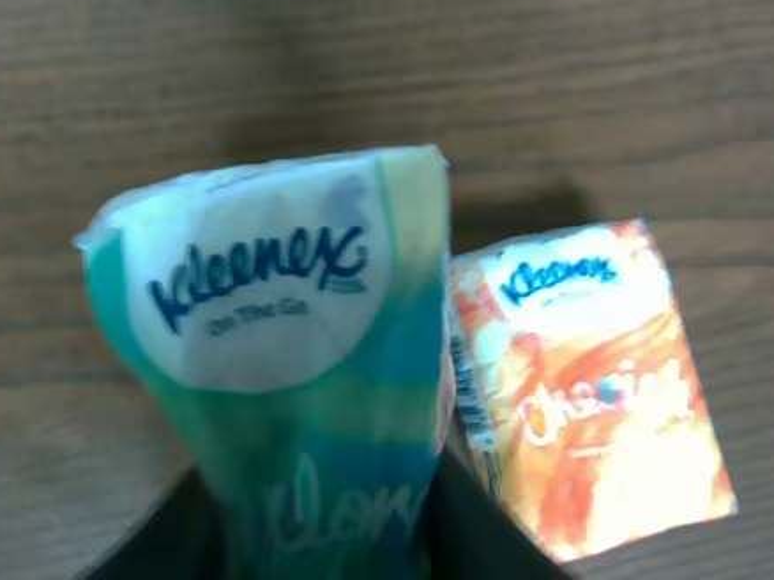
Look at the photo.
Operator: Ignore everything else; how wide is the orange-red packet located at column 584, row 405? Use inches. A rough figure will do.
Robot: 2 in.
Operator: distance camera the orange-red packet located at column 584, row 405
Use inches. A rough figure will do.
Robot: 5 in.
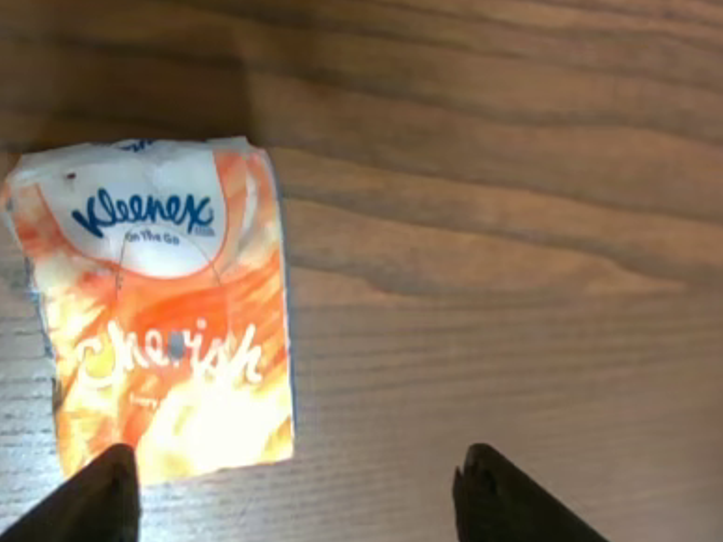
Operator: distance camera the orange-red packet located at column 144, row 220
Use inches. A rough figure will do.
Robot: 5 in.
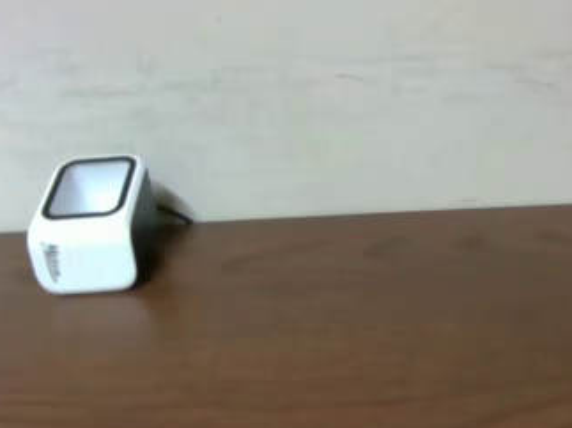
Operator: distance camera the white barcode scanner located at column 92, row 229
Use inches. A rough figure will do.
Robot: 19 in.
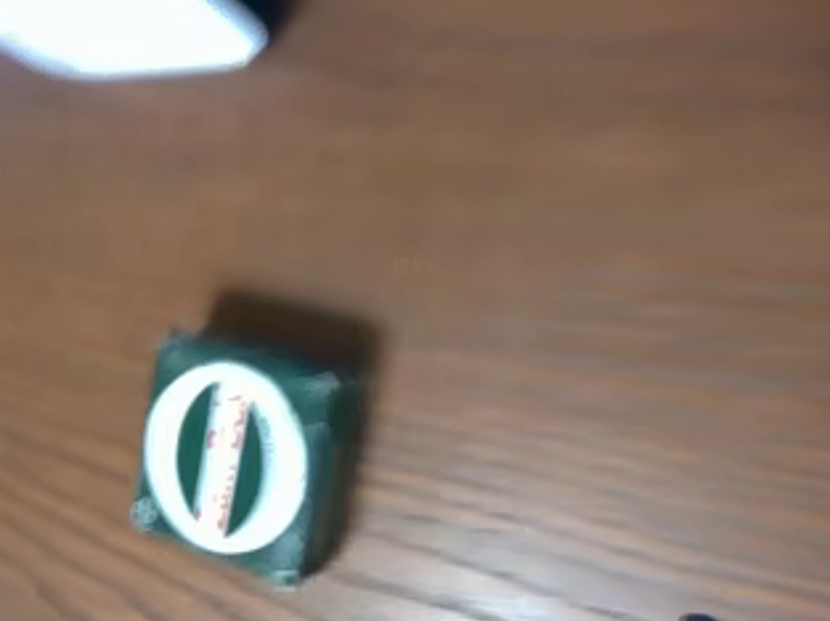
Operator: distance camera the dark green box located at column 253, row 410
Use inches. A rough figure will do.
Robot: 10 in.
